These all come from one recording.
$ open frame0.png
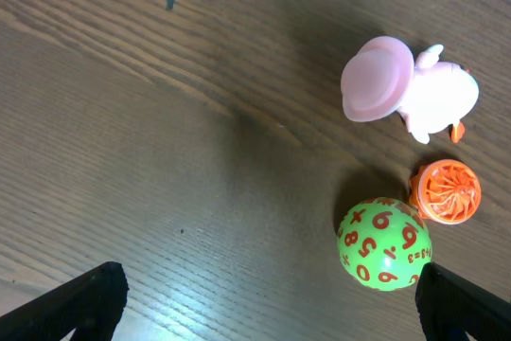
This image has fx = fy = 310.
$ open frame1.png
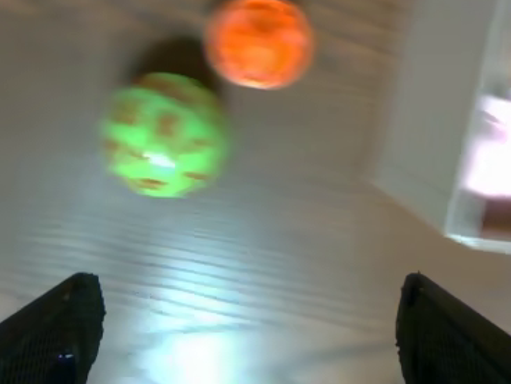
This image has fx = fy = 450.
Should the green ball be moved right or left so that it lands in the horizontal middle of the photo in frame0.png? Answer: left
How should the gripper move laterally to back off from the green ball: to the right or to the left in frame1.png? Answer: right
